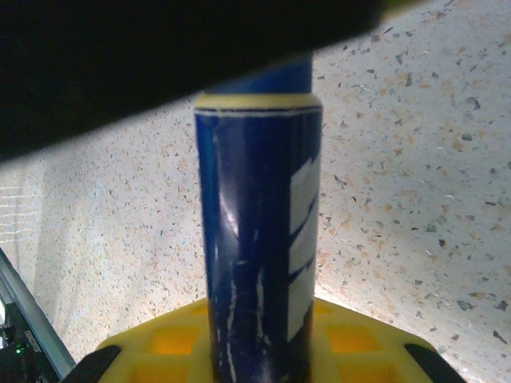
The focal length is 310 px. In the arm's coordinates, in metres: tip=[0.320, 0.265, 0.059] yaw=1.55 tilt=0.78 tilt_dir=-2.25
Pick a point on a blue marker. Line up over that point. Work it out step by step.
Blue marker: at (256, 231)
Where the gripper would land: (332, 275)
Offset right in the picture ≈ 0.028 m (measured in the arm's xy plane; from this camera angle, the point appears left of the landing spot)
Offset up in the picture ≈ 0.030 m
Picture right, in the arm's axes = (cos(yaw), sin(yaw)) = (cos(1.55), sin(1.55)) = (0.021, 1.000)
Picture up, in the arm's axes = (-sin(yaw), cos(yaw)) = (-1.000, 0.021)
Move = offset right × picture right + offset up × picture up = 0.028 × (0.021, 1.000) + 0.030 × (-1.000, 0.021) = (-0.029, 0.029) m
Goal = tip + move = (0.320, 0.265) + (-0.029, 0.029) = (0.291, 0.294) m
Length of the move = √((-0.029)² + 0.029²) = 0.041 m
Lined up to begin with (within 0.02 m)? 0.041 ≥ 0.02, so no
